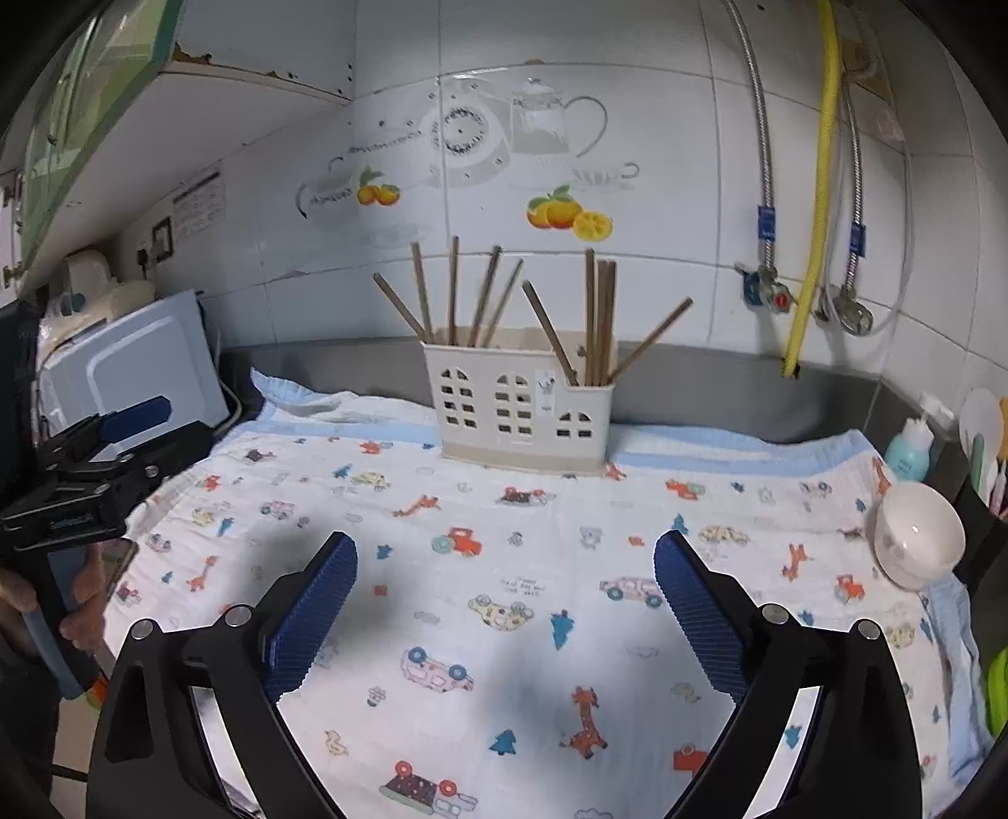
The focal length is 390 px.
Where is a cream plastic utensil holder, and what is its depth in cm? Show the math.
Position in the image: (505, 402)
Edge pixels: (432, 392), (610, 405)
Span in pixels = sqrt((610 - 432)^2 + (405 - 392)^2) = 178 px
True span: about 18.9 cm
Distance = focal length * true span / span in pixels = 390 * 18.9 / 178 = 41.4 cm
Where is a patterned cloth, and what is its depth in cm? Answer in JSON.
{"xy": [505, 661], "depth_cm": 23.8}
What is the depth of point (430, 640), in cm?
25.4
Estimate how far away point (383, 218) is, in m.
0.438
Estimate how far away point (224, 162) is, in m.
0.406
